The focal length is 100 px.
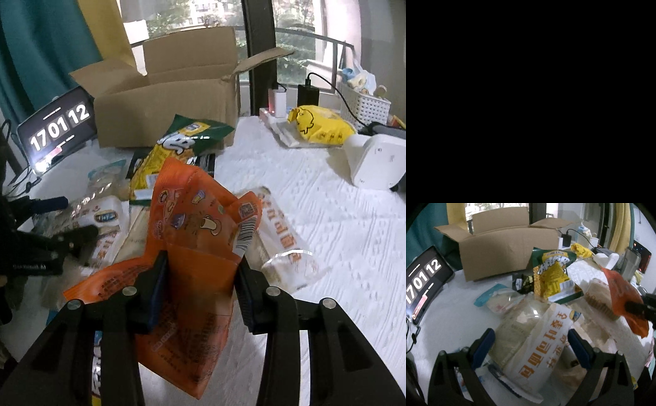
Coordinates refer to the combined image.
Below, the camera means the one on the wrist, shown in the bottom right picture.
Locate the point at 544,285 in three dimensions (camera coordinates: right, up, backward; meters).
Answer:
(0.025, 0.033, -0.174)

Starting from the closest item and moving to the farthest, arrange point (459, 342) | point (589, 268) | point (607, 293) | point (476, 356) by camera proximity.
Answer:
point (476, 356) → point (459, 342) → point (607, 293) → point (589, 268)

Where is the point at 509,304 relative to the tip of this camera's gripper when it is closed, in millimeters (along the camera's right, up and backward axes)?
(-34, 34, -22)

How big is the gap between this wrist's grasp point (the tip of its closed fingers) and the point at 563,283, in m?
0.10

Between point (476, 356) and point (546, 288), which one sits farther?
point (546, 288)

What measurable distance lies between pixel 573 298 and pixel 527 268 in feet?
0.45

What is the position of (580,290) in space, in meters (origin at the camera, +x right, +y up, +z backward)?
(0.103, 0.026, -0.177)

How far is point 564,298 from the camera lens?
17.0cm

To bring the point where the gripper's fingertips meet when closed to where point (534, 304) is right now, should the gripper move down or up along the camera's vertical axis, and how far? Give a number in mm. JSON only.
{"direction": "up", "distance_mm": 34}

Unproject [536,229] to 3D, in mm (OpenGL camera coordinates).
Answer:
(16, 189, -189)

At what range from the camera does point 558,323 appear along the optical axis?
0.10 m

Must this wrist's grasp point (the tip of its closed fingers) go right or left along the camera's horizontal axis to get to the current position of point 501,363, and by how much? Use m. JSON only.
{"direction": "left", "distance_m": 0.033}

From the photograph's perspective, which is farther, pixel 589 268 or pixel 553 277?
pixel 589 268

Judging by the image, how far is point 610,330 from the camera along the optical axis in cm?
14.2

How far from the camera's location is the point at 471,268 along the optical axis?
0.606 feet

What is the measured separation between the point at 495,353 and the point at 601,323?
19.8cm

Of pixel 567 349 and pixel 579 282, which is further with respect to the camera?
pixel 579 282

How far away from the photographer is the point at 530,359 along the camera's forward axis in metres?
0.09

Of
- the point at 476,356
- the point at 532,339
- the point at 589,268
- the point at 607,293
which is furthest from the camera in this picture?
the point at 589,268

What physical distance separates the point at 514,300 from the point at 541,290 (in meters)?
0.05

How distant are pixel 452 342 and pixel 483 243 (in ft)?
0.72

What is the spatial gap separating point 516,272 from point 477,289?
0.12m

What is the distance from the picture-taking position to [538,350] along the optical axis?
0.290 ft

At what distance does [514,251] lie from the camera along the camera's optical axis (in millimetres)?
202

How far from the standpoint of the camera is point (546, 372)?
0.07 meters

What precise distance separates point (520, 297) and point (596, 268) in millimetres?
350

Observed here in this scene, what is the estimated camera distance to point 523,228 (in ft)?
0.59
